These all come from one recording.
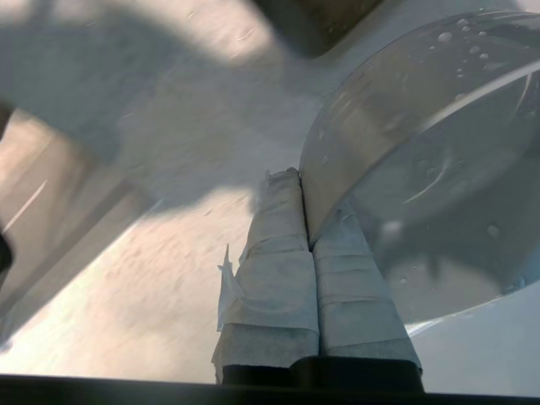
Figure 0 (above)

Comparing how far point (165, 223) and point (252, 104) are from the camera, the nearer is point (252, 104).
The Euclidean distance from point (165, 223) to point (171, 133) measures 6.2 cm.
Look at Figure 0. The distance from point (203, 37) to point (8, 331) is 25.0 cm.
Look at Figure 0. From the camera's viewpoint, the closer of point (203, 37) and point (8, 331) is point (203, 37).
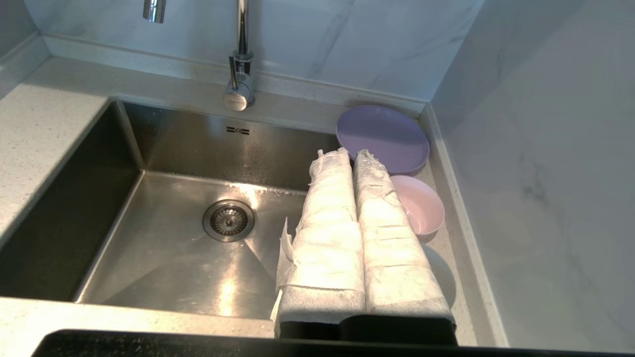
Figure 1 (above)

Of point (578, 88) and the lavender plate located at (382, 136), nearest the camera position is point (578, 88).
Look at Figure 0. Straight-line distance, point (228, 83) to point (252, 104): 1.7 cm.
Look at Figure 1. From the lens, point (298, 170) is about 81.9 cm away.
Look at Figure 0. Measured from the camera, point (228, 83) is 17.9 cm away.
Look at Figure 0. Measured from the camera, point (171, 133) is 18.8 cm away.
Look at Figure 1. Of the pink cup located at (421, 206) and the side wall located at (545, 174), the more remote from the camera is the pink cup.
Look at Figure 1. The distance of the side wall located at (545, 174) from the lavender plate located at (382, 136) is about 35.2 cm.
